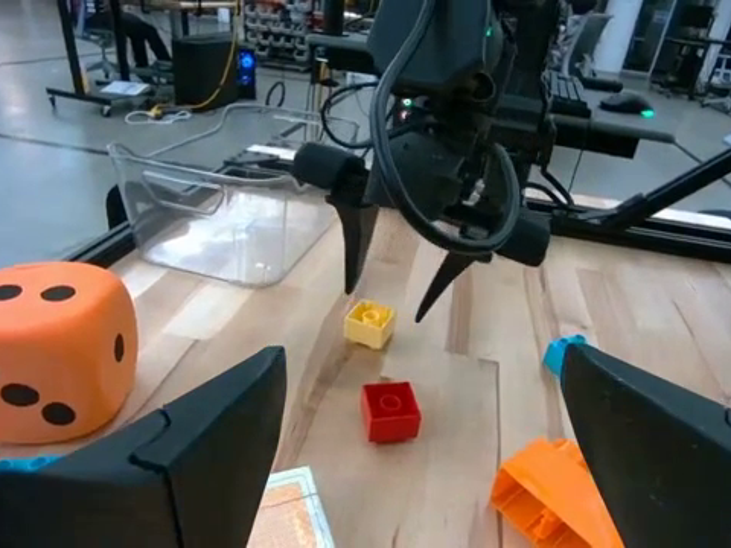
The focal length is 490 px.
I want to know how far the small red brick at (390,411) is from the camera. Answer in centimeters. 30.3 cm
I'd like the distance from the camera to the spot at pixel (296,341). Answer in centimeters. 38.9 cm
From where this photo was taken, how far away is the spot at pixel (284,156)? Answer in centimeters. 71.6 cm
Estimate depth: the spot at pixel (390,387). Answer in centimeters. 31.8 cm
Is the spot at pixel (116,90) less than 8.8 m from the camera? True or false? True
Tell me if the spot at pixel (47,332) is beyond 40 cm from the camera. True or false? False
